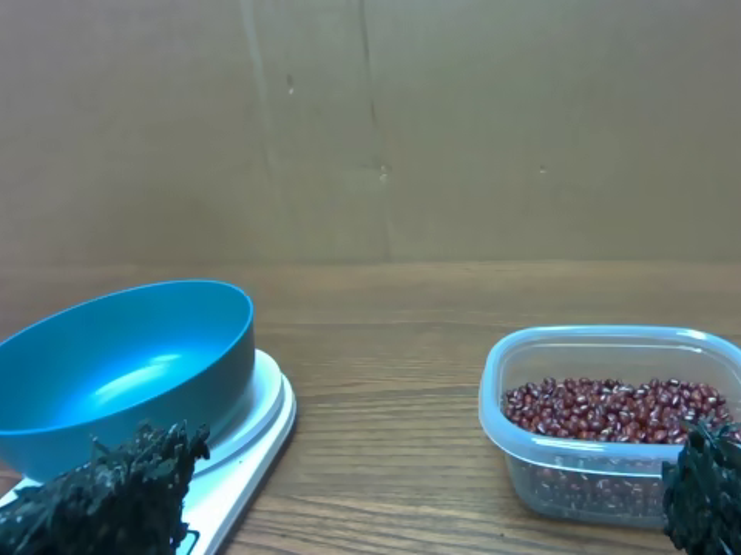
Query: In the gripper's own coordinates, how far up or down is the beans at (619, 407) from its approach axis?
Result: 0.129 m down
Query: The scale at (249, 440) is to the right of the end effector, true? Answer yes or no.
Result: No
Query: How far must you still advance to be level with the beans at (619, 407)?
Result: 0.173 m
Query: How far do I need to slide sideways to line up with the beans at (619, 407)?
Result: 0.110 m right
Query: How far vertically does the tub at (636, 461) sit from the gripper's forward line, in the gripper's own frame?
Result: 0.108 m down
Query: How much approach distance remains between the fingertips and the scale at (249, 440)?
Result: 0.181 m
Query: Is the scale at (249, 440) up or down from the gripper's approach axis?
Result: Down
